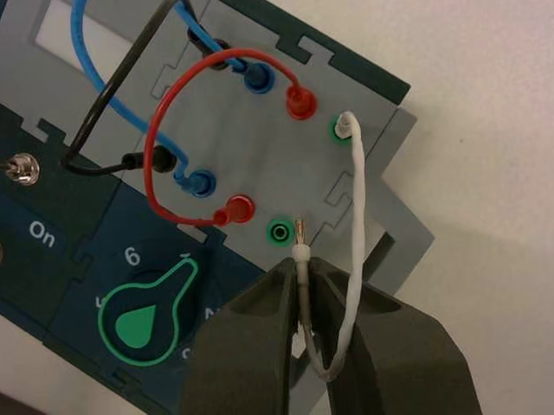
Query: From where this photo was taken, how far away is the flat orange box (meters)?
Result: Not found
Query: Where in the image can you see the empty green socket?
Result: column 280, row 230
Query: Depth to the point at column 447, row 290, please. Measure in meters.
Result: Roughly 0.259 meters
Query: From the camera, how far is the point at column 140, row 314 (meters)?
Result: Roughly 0.175 meters
